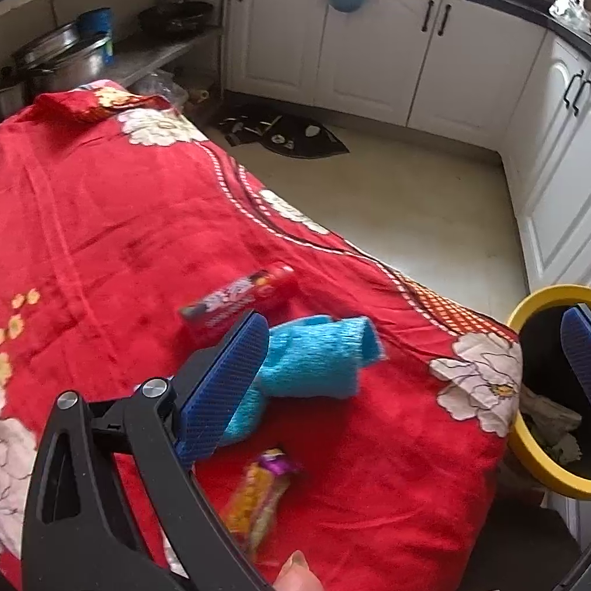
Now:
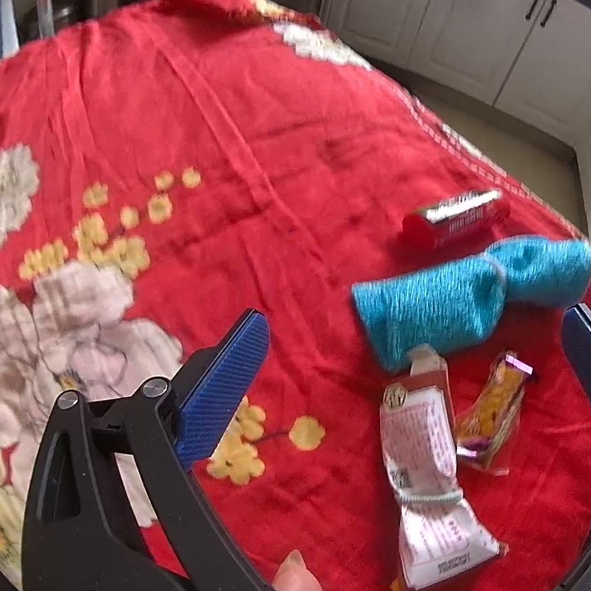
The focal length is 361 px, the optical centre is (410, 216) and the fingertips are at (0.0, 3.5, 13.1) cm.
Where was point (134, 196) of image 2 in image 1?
[0, 316]
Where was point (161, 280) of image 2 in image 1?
[19, 386]
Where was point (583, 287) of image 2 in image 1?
[349, 377]
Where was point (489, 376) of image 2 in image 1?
[243, 475]
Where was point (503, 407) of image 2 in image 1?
[257, 507]
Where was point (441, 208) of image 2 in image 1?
[217, 299]
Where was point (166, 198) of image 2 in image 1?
[18, 316]
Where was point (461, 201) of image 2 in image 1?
[239, 287]
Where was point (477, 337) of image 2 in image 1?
[232, 437]
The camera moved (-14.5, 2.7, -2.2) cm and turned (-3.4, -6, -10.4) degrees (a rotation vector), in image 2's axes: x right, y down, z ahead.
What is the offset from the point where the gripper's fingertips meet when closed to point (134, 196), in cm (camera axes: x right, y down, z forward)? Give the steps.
In image 1: (0, 316)
Lens distortion: too large to triangulate
Depth by eye ~ 19.5 cm
Right of the camera ~ -19.1 cm
Down from the camera ~ -1.4 cm
Offset = (right, down, depth) - fingertips = (-19.1, -1.4, 19.5) - (0.0, 3.5, 13.1) = (-19.1, -4.9, 6.4) cm
Between the fingers? no
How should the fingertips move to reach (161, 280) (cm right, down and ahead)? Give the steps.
In image 1: (19, 386)
Lens distortion: too large to triangulate
Depth by eye ~ 17.2 cm
Right of the camera ~ -14.6 cm
Down from the camera ~ 3.8 cm
Offset = (right, down, depth) - fingertips = (-14.6, 3.8, 17.2) - (0.0, 3.5, 13.1) = (-14.6, 0.3, 4.1) cm
Between the fingers? no
